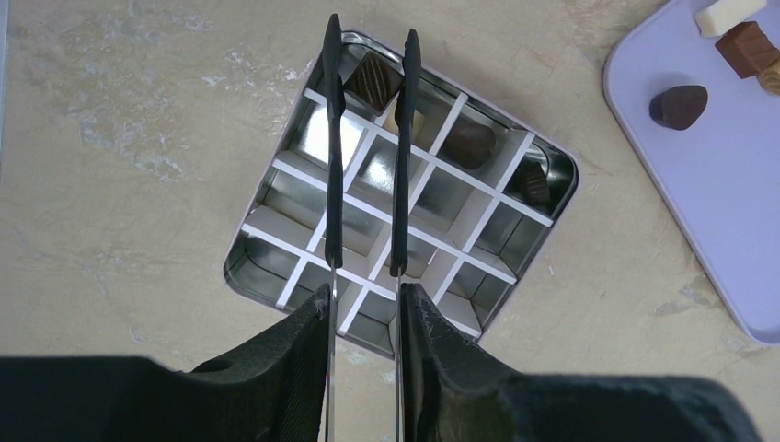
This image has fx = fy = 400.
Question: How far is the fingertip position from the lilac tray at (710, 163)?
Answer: Straight-line range from the fingertips to the lilac tray at (710, 163): 31.0 centimetres.

